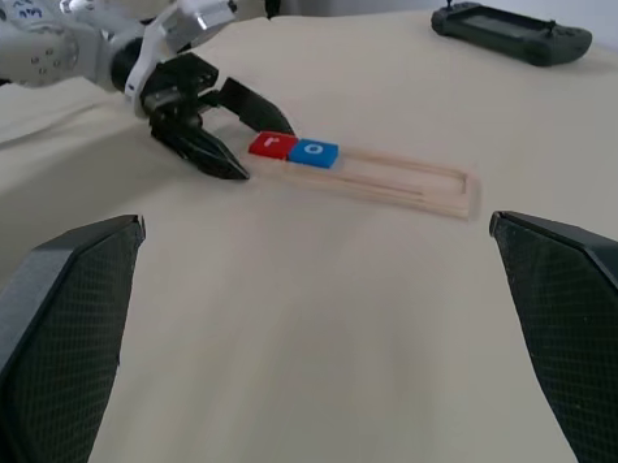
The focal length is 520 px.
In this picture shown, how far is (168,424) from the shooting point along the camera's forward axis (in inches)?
8.45

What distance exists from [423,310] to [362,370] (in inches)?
2.08

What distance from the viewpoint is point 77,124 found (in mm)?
435

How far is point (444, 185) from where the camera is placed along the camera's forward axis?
383mm

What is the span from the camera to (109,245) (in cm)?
8.3

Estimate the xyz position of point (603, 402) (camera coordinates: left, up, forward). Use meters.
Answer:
(-0.040, -0.023, 0.072)

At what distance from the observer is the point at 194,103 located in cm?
38.1

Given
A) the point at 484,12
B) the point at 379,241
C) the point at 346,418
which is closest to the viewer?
the point at 346,418

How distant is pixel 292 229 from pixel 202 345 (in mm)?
106

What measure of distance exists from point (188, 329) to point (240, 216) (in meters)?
0.102

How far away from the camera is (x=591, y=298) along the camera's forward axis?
0.073m

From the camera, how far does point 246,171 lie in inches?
14.80

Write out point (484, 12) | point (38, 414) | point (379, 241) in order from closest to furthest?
point (38, 414) < point (379, 241) < point (484, 12)

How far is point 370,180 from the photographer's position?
1.260ft

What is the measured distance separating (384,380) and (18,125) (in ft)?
1.239

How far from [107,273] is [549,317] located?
0.071 meters

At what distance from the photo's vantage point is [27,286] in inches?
2.64

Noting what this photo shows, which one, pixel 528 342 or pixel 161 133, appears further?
pixel 161 133

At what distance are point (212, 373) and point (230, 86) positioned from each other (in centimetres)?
26.0

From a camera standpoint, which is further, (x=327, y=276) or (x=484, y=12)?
(x=484, y=12)

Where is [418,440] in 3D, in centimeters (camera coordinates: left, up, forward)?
(-4.4, -8.3, 21.2)

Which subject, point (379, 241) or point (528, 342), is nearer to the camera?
point (528, 342)

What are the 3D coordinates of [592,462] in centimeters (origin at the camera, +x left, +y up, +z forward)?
(-3.9, -3.2, 7.4)
